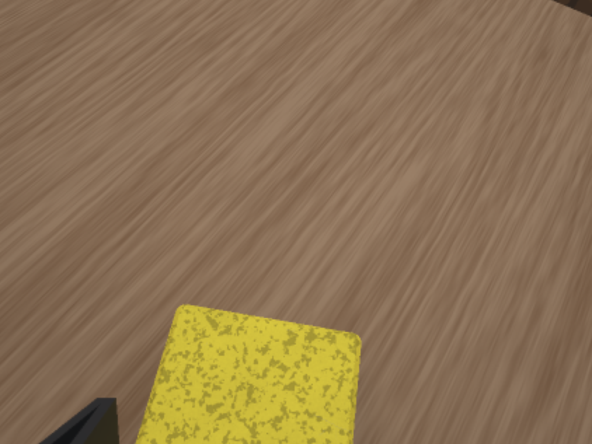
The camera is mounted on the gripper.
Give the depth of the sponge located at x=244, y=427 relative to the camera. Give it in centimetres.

17.5 centimetres, roughly.

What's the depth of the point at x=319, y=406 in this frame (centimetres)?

About 18.0 centimetres.

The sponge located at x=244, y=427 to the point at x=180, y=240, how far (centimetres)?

Straight line: 9.3 centimetres.

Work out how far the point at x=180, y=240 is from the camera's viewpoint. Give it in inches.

I'd estimate 9.4 inches.

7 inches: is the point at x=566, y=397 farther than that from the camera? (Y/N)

Y

